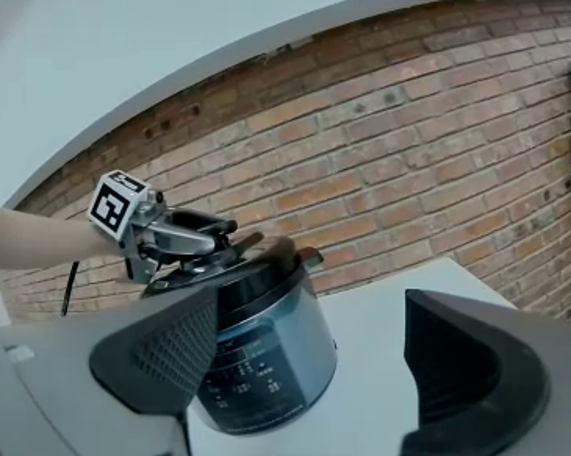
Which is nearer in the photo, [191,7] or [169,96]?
[191,7]

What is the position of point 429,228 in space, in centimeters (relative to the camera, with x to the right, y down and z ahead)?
(37.5, 1.4, 56.3)

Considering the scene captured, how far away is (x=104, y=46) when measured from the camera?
1.672 ft

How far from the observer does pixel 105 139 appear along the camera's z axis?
73.3cm

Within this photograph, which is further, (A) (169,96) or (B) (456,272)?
(A) (169,96)

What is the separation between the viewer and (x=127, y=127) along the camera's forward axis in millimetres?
700

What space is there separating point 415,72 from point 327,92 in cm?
25.1

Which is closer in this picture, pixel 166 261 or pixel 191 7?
pixel 166 261

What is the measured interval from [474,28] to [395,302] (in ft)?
2.62

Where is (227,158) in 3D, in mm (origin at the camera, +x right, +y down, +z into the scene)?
(-166, -192, 641)

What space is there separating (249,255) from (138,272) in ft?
0.58

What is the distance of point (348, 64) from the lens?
51.8cm

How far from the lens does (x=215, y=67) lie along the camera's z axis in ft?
1.72

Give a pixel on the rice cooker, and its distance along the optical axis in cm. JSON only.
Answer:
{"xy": [263, 353], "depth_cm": 25.5}

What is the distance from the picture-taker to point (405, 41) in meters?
0.47

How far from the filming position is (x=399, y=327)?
0.41 metres

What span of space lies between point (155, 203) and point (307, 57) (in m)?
0.54

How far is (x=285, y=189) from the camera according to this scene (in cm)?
62.3
